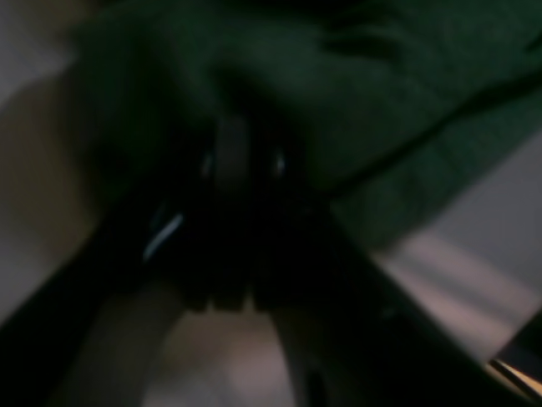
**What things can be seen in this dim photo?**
Dark green fabric, black gripper, pale surface

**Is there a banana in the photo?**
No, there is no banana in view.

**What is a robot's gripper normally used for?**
Grasping and holding objects

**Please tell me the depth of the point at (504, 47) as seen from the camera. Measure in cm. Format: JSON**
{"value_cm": 15.6}

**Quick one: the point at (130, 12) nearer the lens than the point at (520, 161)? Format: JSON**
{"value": true}

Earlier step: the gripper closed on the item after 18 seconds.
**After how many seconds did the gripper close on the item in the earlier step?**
The gripper closed on the item after 18 seconds.

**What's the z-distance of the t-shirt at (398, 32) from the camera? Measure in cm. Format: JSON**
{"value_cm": 13.7}

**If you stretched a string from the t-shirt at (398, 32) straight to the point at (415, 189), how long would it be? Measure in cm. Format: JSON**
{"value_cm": 5.0}

